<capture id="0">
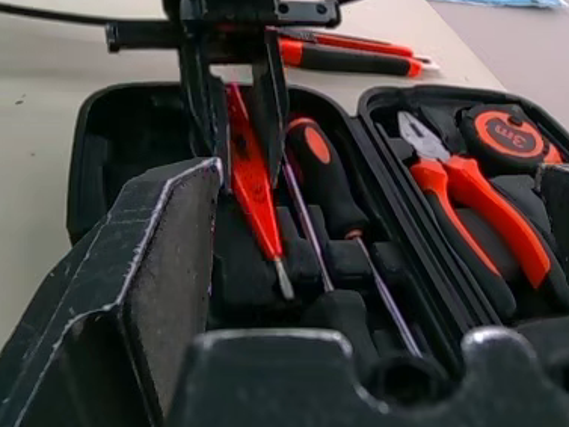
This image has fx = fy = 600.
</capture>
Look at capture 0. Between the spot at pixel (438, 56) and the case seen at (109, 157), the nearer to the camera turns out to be the case seen at (109, 157).
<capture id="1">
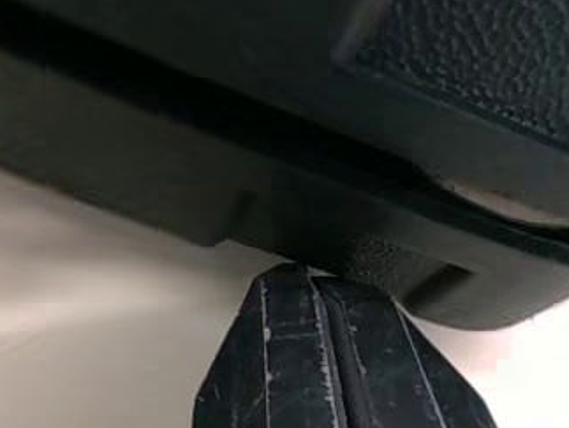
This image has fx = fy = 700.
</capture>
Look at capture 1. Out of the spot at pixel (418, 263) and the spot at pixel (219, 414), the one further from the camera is the spot at pixel (418, 263).
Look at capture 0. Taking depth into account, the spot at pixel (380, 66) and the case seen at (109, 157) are 23.2 cm apart.
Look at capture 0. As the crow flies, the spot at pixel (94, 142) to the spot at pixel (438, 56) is 32.2 cm.
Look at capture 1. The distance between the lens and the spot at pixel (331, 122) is 6.6 cm.
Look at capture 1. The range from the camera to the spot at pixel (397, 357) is 6.8 cm.
